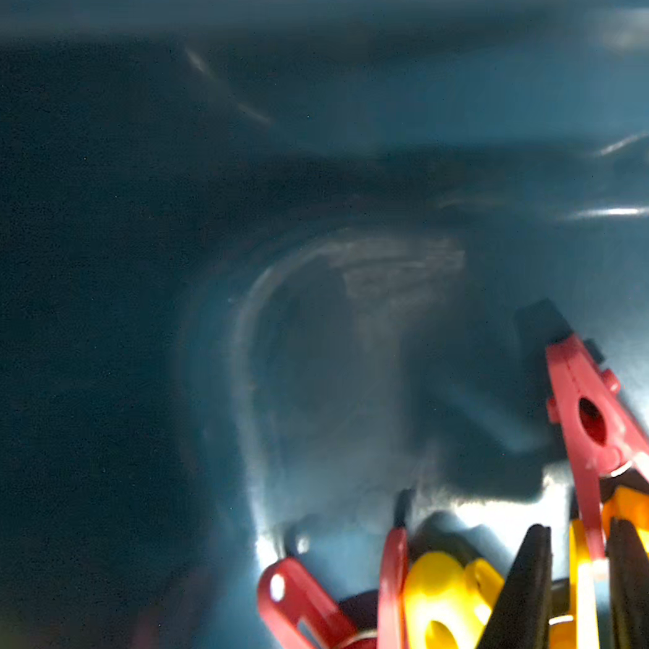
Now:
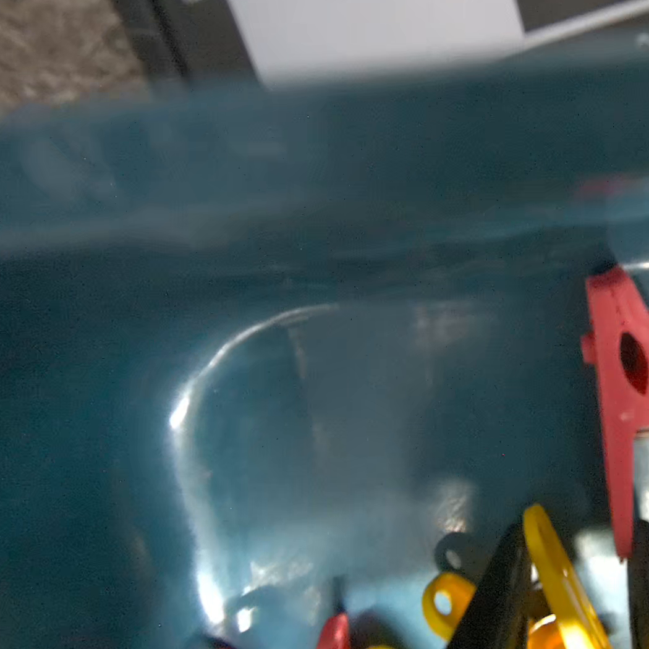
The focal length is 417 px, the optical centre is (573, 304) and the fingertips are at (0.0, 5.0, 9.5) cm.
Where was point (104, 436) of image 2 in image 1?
[164, 340]
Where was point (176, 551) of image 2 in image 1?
[226, 466]
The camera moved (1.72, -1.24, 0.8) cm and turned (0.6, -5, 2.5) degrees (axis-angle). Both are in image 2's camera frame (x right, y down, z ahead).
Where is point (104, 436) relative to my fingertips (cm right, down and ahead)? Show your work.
Match in image 1: (164, 340)
Lens distortion: small
With the camera's turn undone = (164, 340) rotated by (-0.6, 5, -2.5) degrees = (231, 357)
Parallax in x = 231 - 104 = 127 px
Pixels from centre = 231 - 573 = -342 px
Depth = (focal length * move right - pixels from centre * move ahead) / parallax = (417 * 1.72 - (-342) * 0.8) / 127 = (717.24 - (-273.6)) / 127 = 990.84 / 127 = 7.8 cm
Right of the camera ~ -8.8 cm
Down from the camera ~ 2.3 cm
Offset = (right, down, depth) - fingertips = (-8.8, 2.3, 7.8) - (0.0, 5.0, 9.5) = (-8.8, -2.7, -1.7) cm
Between the fingers? no
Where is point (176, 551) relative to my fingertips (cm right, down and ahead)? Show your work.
Match in image 1: (226, 466)
Lens distortion: small
With the camera's turn undone = (226, 466) rotated by (-0.6, 5, -2.5) degrees = (289, 474)
Parallax in x = 289 - 176 = 113 px
Pixels from centre = 289 - 573 = -284 px
Depth = (focal length * move right - pixels from centre * move ahead) / parallax = (417 * 1.72 - (-284) * 0.8) / 113 = (717.24 - (-227.2)) / 113 = 944.44 / 113 = 8.4 cm
Right of the camera ~ -8.0 cm
Down from the camera ~ 4.7 cm
Offset = (right, down, depth) - fingertips = (-8.0, 4.7, 8.4) - (0.0, 5.0, 9.5) = (-8.0, -0.3, -1.1) cm
Between the fingers? no
